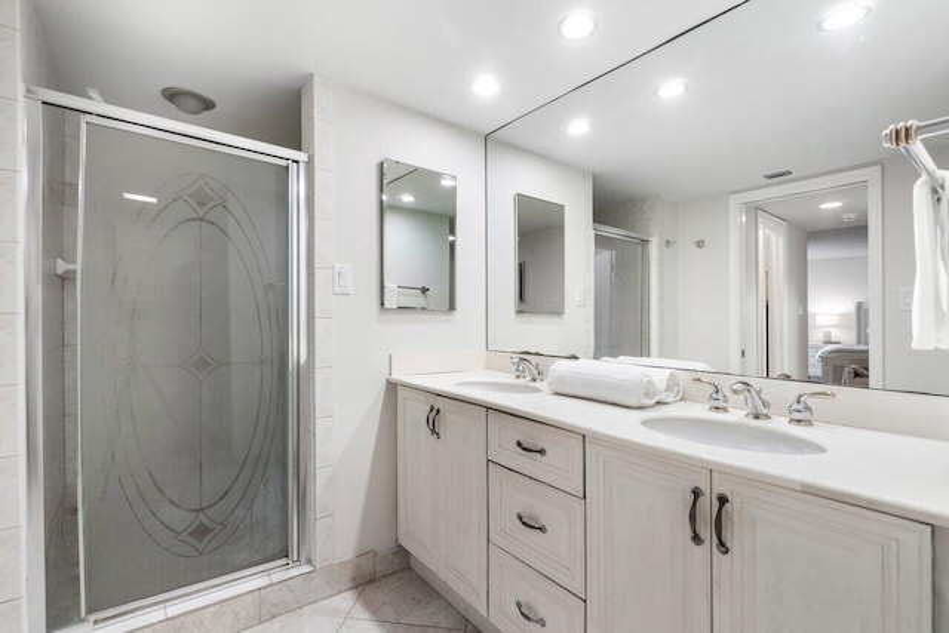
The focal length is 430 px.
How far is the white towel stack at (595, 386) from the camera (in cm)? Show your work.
Edges: (547, 374), (660, 391)
True size ≈ 37.8 cm
Size in the image = √((660 - 547)² + (391 - 374)²) = 114 px
Distance = focal length · true size / size in the image = 430 · 37.8 / 114 = 142.6 cm
